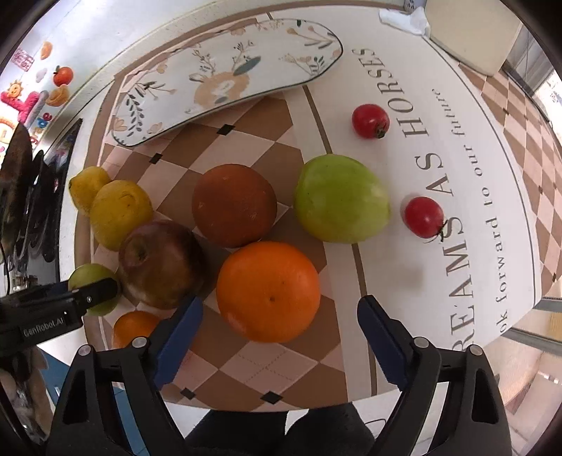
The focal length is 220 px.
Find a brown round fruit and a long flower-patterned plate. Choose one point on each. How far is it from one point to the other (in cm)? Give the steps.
Brown round fruit: pixel (233, 205), depth ~ 11.7 cm
Long flower-patterned plate: pixel (245, 59), depth ~ 18.4 cm
Offset in the image plane ~ 18.8 cm
Depth offset = 18.4 - 11.7 = 6.7 cm
Distance = sqrt(offset in the image plane**2 + depth offset**2) = sqrt(18.8**2 + 6.7**2) = 20.0 cm
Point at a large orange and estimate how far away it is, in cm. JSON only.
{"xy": [268, 291], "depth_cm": 11.2}
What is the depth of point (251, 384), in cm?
14.8
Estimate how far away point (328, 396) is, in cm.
13.7
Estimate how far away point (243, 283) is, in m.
0.114
